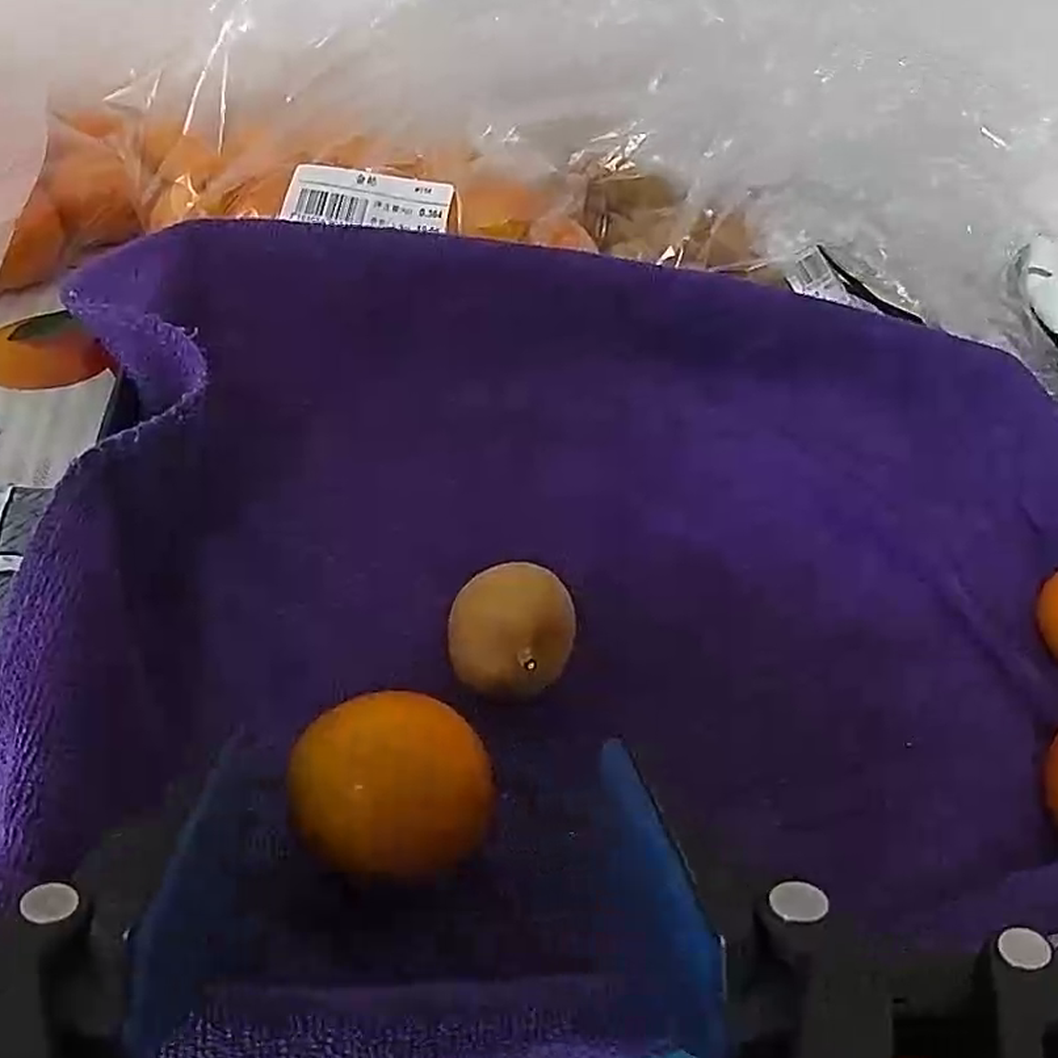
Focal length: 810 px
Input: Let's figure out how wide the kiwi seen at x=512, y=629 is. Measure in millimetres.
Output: 26 mm
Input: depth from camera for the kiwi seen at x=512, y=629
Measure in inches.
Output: 6.1 in
